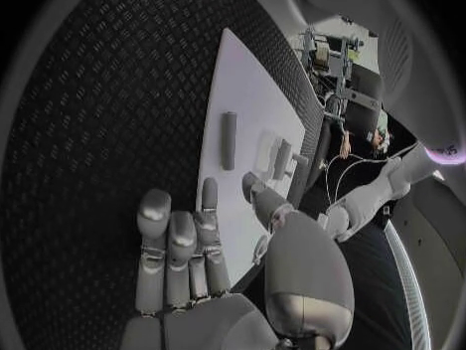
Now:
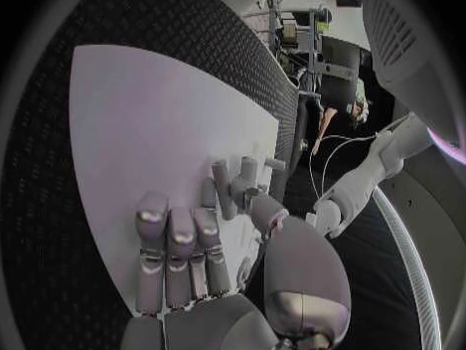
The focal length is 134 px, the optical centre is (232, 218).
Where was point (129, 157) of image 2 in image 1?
[231, 102]
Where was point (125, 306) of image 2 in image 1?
[193, 200]
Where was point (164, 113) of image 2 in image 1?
[249, 90]
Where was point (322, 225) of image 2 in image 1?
[331, 228]
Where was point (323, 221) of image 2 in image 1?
[333, 225]
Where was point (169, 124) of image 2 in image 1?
[250, 98]
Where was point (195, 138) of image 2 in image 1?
[259, 113]
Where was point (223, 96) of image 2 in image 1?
[275, 96]
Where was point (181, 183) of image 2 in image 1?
[248, 135]
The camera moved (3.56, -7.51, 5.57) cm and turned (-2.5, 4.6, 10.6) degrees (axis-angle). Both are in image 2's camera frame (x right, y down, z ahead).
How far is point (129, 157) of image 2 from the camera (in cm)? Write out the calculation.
Match in image 1: (231, 102)
Lens distortion: too large to triangulate
Depth ≈ 6.7 cm
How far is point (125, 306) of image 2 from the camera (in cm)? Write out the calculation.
Match in image 1: (193, 200)
Lens distortion: too large to triangulate
Depth ≈ 8.6 cm
